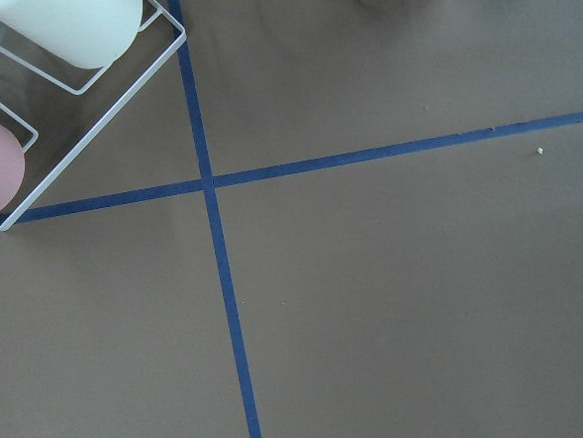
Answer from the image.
Measured from the camera, the spot at x=141, y=99 is 15 in away.
Seen from the camera, the spot at x=74, y=155 lies at a depth of 15 in.
Between the spot at x=468, y=217 and the spot at x=12, y=218, the distance is 15 in.
The spot at x=12, y=218 has a depth from the camera of 15 in.
